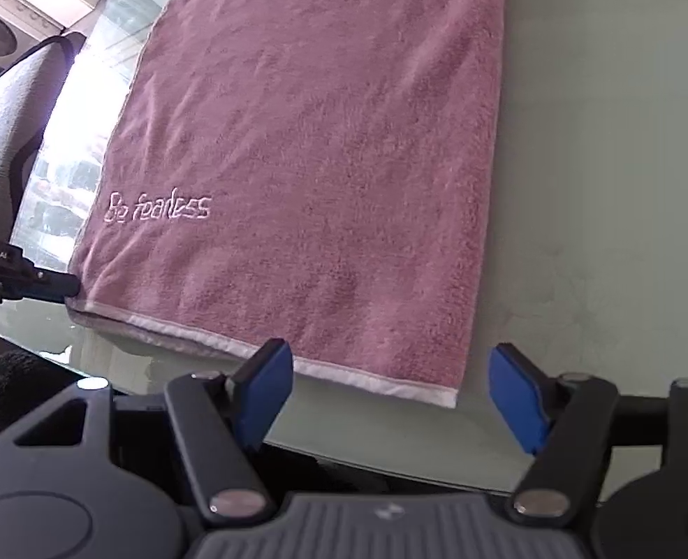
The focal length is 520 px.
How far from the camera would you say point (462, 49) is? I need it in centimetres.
Approximately 23.8 cm.
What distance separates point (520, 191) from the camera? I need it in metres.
0.216 m or so.
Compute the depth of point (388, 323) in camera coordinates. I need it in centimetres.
I'd say 22.8 cm.
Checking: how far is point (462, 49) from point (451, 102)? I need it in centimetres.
It comes to 3.0 cm.
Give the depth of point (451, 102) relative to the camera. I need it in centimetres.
The depth is 23.7 cm.
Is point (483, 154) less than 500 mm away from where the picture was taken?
yes
